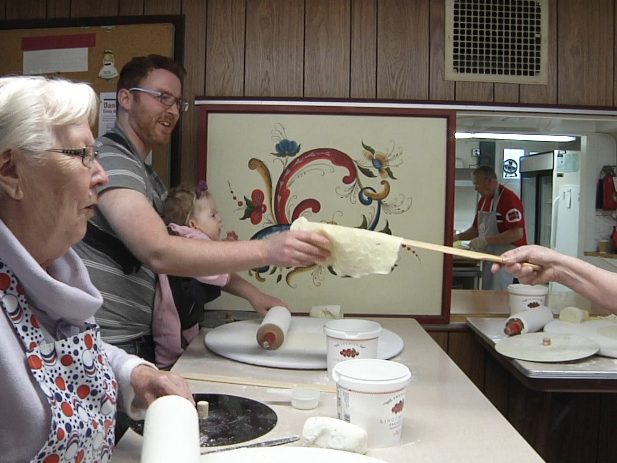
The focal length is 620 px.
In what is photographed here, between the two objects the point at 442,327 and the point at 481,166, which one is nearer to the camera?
the point at 442,327

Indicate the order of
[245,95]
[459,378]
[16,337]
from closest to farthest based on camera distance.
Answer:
[16,337]
[459,378]
[245,95]

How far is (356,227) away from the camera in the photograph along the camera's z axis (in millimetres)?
2797

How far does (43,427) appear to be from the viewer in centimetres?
99

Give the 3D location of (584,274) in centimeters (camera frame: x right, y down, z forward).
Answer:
(83, 13, 194)

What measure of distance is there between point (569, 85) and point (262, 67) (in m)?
1.37

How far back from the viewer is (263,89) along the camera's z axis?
275 centimetres

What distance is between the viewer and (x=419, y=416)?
150 cm

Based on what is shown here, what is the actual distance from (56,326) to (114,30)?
1.99 metres

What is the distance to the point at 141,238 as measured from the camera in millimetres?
1785

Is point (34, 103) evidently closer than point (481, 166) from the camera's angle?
Yes

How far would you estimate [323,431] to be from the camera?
49.1 inches

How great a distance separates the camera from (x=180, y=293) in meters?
2.12

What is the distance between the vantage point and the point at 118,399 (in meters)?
1.35

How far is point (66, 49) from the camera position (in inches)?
108

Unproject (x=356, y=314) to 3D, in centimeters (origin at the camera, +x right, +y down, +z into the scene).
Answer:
(21, 36, 278)

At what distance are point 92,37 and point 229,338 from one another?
1541 millimetres

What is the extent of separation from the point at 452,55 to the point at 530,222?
1.21 metres

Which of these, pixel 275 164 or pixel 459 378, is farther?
pixel 275 164

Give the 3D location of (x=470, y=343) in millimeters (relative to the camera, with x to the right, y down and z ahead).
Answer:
(712, 493, 2796)

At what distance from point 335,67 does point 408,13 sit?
398 mm

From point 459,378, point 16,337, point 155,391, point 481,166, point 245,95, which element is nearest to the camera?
point 16,337

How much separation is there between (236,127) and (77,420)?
185 centimetres
